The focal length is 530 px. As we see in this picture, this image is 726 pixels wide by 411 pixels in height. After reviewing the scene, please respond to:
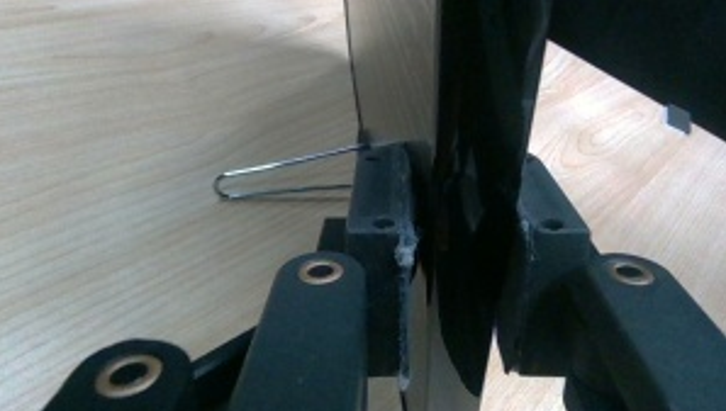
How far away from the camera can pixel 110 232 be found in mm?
222

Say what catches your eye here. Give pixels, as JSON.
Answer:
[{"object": "wire stand", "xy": [281, 173]}]

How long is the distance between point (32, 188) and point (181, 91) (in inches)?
3.93

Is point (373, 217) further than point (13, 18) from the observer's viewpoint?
No

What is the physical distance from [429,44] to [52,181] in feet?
0.705

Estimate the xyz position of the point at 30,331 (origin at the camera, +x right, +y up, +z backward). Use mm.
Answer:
(-110, -42, -185)

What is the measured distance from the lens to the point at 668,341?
0.189 ft

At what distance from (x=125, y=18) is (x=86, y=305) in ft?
0.734

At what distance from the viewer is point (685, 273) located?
29.2cm

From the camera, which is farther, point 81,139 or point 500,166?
point 81,139

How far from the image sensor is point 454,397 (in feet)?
0.318

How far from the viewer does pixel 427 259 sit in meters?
0.088

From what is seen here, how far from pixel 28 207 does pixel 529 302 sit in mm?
214

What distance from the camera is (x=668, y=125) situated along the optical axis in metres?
0.434

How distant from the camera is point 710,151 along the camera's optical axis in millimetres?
417

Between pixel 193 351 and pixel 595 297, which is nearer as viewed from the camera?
pixel 595 297

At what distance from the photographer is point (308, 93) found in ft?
1.091

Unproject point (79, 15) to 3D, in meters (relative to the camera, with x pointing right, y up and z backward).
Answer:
(-0.178, 0.120, -0.335)
